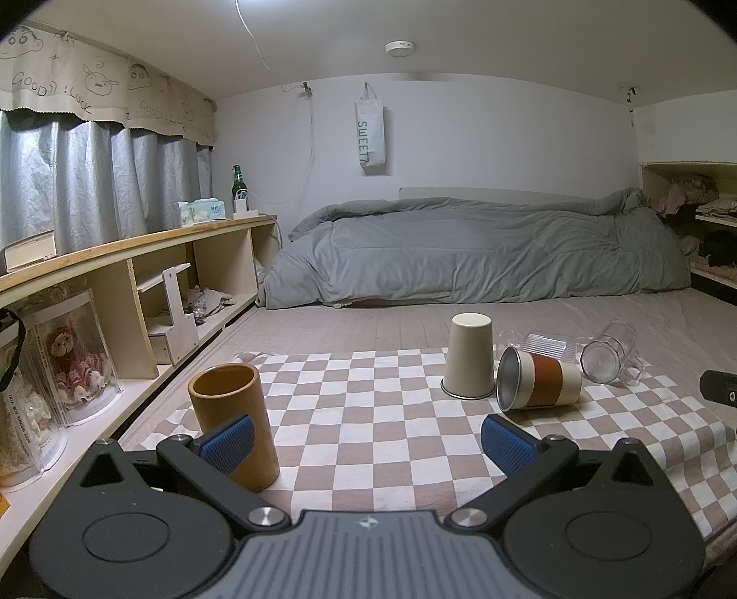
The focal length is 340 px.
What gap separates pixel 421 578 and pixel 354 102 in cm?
164.4

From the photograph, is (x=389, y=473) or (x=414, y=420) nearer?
(x=389, y=473)

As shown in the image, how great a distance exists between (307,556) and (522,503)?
1.87 inches

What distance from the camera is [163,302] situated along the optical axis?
0.73 meters

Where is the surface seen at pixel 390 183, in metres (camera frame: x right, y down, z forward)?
(0.101, -0.674, 1.420)

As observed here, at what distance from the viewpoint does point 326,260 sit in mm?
1153

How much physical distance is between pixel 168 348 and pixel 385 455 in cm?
54.4

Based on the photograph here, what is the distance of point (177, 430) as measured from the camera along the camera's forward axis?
451 mm

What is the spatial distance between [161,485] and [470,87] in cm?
173.8

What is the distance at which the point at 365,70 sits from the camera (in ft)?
3.88

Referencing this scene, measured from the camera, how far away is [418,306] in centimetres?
114.7

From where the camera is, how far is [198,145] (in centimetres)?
124.5

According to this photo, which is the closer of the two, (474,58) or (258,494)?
(258,494)

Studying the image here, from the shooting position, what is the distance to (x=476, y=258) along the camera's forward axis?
45.65 inches

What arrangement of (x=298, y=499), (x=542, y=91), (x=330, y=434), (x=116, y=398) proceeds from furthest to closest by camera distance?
(x=542, y=91) > (x=116, y=398) > (x=330, y=434) > (x=298, y=499)

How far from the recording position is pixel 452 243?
47.13 inches

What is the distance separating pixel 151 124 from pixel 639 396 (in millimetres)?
1515

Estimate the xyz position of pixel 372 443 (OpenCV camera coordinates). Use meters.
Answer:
(0.005, 0.125, 0.388)

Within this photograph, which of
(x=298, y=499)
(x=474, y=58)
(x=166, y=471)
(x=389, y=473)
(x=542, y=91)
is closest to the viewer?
(x=166, y=471)

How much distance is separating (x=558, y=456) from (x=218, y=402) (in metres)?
0.27

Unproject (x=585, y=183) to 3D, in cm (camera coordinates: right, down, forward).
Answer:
(109.3, -76.9, 135.5)

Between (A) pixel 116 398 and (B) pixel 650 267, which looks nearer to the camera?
(A) pixel 116 398

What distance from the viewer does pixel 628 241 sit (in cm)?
120.4
